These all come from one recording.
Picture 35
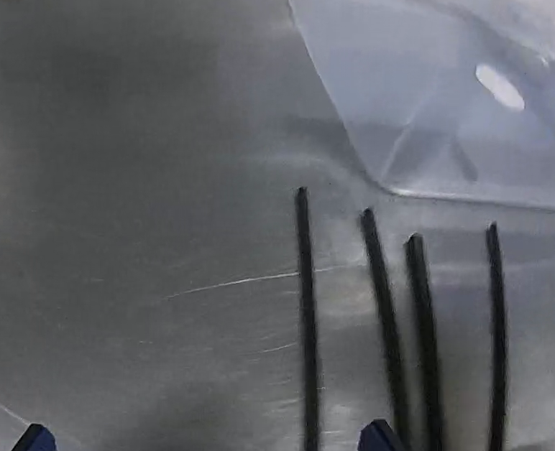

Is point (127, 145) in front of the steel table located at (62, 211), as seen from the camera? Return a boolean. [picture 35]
false
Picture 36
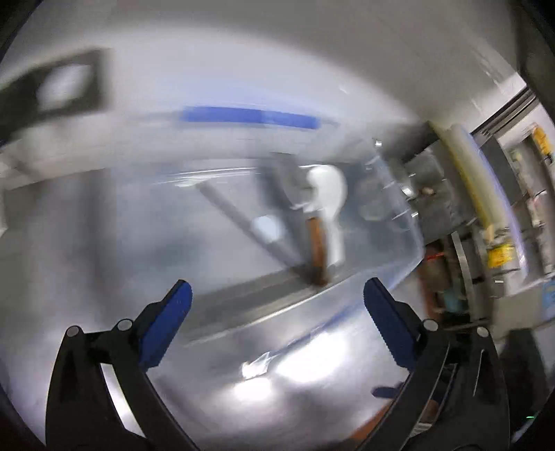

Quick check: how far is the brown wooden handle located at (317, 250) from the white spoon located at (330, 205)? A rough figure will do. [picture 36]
8 centimeters
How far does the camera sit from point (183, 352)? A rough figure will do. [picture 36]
21 centimeters
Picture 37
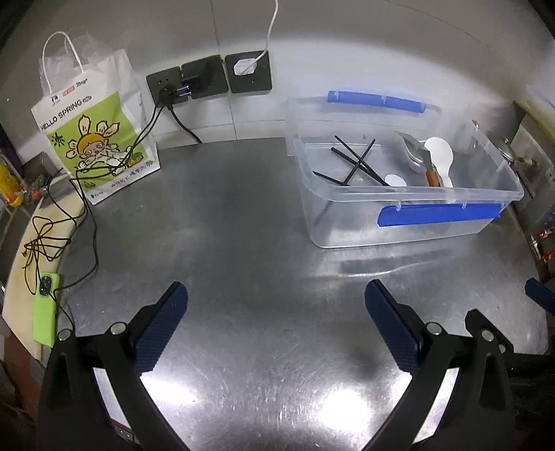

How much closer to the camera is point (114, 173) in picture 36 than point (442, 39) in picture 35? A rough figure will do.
10 centimeters
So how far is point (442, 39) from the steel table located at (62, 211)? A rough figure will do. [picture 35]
34 centimeters
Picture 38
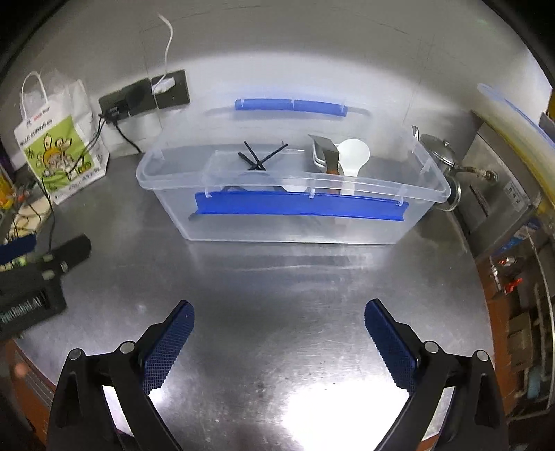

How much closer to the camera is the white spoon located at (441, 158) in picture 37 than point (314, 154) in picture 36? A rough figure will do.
12 centimeters
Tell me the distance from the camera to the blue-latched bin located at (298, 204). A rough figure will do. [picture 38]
20 centimeters
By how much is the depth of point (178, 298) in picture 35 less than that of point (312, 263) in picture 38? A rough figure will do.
11 centimeters
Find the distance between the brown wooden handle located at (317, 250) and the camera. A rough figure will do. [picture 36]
34 centimeters
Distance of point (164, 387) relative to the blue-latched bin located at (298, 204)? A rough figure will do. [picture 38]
26 centimeters
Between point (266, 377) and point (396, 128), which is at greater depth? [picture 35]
point (396, 128)
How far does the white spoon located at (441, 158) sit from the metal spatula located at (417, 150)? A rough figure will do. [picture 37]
6 centimeters
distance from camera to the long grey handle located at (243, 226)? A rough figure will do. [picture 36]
33 centimeters
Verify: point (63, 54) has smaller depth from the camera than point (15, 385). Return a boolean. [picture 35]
false
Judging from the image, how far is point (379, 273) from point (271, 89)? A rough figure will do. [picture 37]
39 centimeters
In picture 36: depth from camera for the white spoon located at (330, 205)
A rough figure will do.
35 centimeters
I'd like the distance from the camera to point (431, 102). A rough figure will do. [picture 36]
36 centimeters
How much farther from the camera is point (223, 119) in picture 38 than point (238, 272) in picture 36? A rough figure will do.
12 centimeters
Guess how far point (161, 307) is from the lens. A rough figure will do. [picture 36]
8 centimeters
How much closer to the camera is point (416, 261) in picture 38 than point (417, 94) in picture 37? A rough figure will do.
6 centimeters
